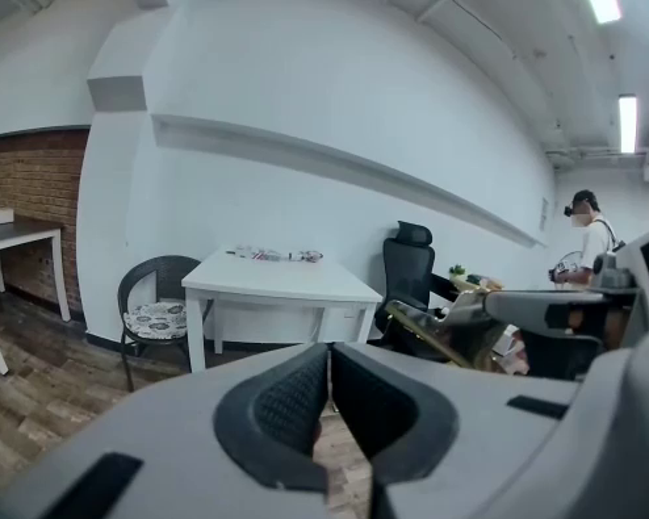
- estimated depth of the point at (187, 138): 3.1 feet
- the point at (390, 162) distance to camera: 4.0 feet
- farther object (the point at (217, 112) | the point at (287, 214)): the point at (287, 214)
- the point at (340, 294) distance from viewpoint: 2.7 feet
